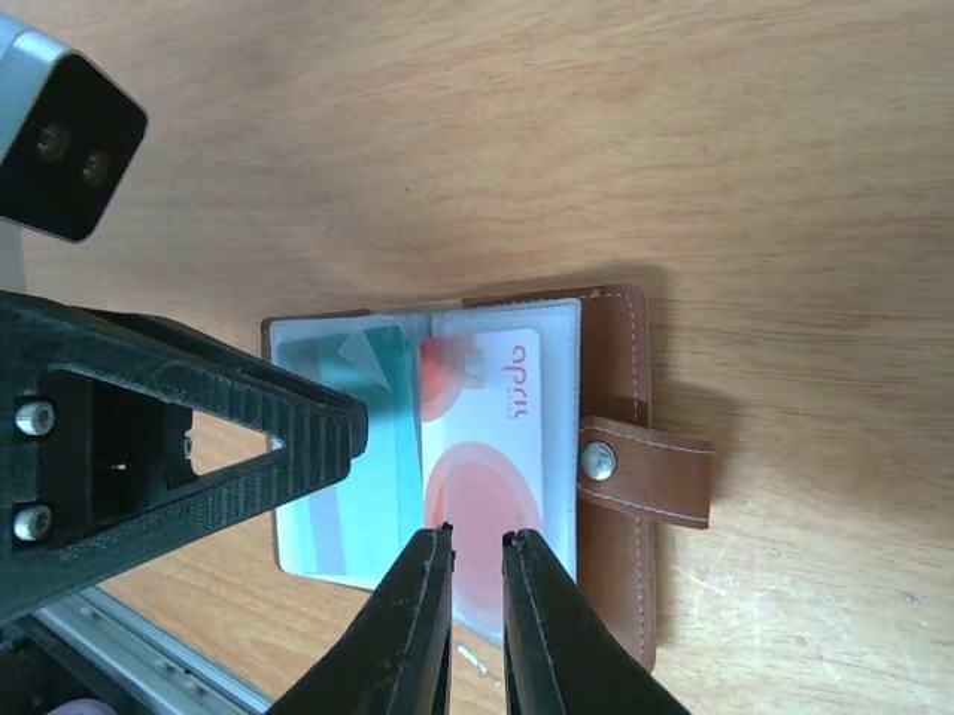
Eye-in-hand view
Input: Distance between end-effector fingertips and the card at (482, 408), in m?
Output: 0.073
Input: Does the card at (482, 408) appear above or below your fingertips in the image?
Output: above
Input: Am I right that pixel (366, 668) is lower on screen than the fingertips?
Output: yes
